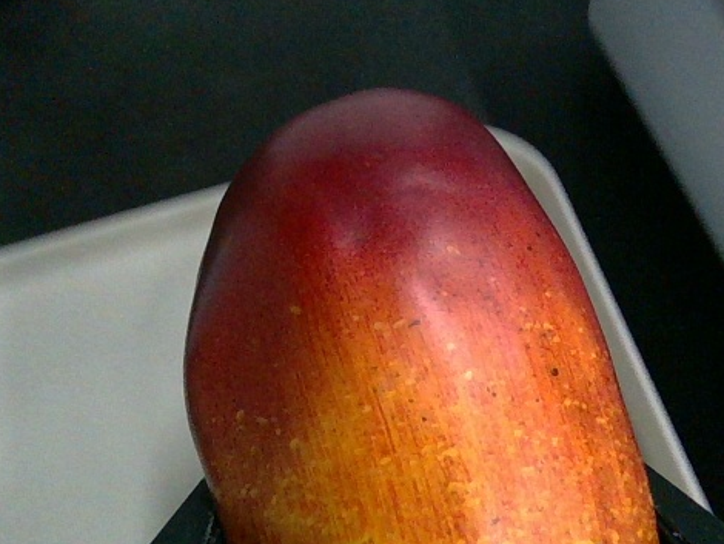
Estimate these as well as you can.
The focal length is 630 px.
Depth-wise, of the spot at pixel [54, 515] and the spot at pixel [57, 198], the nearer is the spot at pixel [54, 515].
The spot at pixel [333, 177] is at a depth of 0.077 m.
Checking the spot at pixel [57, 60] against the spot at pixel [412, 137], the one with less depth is the spot at pixel [412, 137].
